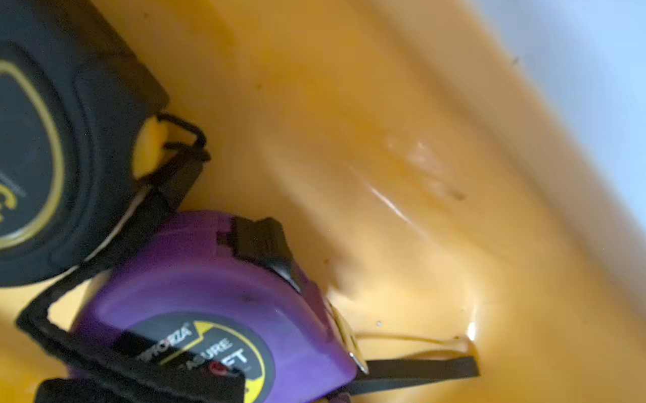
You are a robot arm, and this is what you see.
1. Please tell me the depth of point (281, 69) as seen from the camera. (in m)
0.092 metres
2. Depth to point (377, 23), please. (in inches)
3.8 inches
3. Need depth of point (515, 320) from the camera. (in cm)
14.2 centimetres
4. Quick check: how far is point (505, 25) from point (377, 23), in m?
0.034 metres
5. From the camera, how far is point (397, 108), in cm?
10.4 centimetres
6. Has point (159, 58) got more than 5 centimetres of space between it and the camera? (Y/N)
Y
